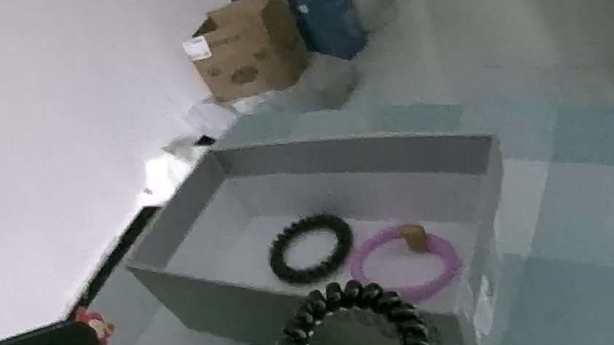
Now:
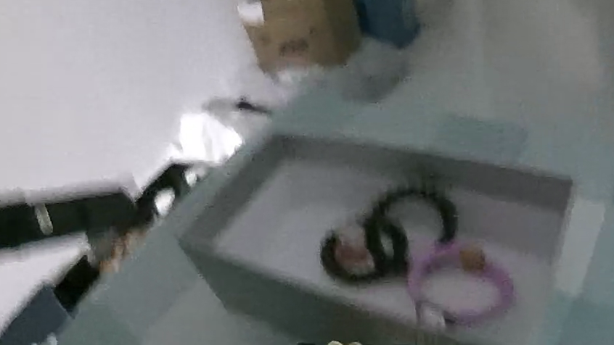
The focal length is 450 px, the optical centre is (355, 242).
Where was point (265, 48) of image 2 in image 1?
[216, 81]
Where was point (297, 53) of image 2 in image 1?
[249, 80]
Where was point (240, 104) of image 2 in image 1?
[201, 139]
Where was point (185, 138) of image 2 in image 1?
[153, 182]
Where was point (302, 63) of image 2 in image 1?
[255, 89]
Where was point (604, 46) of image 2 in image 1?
[550, 19]
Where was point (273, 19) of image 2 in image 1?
[219, 51]
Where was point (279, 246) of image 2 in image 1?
[231, 262]
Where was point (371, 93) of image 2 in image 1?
[324, 106]
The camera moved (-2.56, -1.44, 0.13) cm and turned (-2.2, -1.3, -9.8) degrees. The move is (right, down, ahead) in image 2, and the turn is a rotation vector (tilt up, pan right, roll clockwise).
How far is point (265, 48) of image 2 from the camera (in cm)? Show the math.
In image 1: (216, 81)
Lens distortion: too large to triangulate
Depth by eye ~ 111.5 cm
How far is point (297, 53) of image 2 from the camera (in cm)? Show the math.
In image 1: (249, 80)
Lens distortion: too large to triangulate
Depth by eye ~ 109.8 cm
